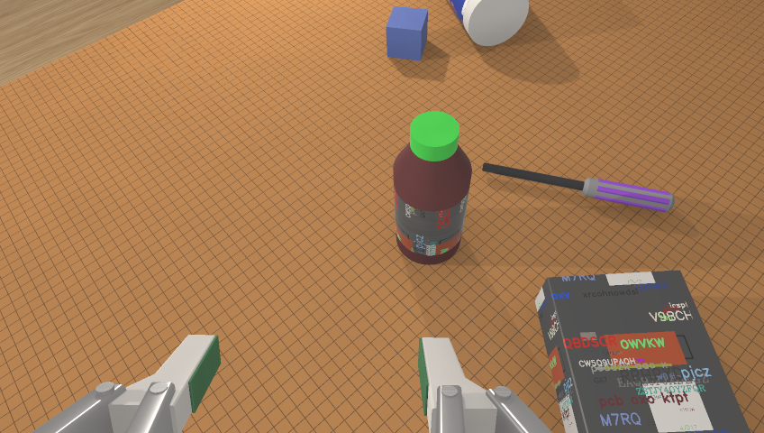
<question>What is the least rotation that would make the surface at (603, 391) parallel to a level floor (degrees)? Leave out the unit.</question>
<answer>0</answer>
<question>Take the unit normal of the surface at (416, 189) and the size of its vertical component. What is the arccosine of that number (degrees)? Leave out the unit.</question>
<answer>61</answer>
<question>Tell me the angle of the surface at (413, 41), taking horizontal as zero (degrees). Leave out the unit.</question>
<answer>90</answer>
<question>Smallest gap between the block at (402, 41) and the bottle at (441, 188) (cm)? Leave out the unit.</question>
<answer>20</answer>
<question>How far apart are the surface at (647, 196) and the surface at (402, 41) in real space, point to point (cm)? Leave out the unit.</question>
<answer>28</answer>
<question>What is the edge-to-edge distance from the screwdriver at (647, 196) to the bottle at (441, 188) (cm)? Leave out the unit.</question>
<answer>5</answer>
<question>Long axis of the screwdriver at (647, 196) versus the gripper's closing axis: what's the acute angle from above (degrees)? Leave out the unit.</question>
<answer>16</answer>
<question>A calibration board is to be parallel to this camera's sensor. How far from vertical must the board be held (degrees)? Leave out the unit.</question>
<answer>56</answer>
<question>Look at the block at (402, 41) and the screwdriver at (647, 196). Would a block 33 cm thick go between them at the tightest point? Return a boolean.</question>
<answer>false</answer>
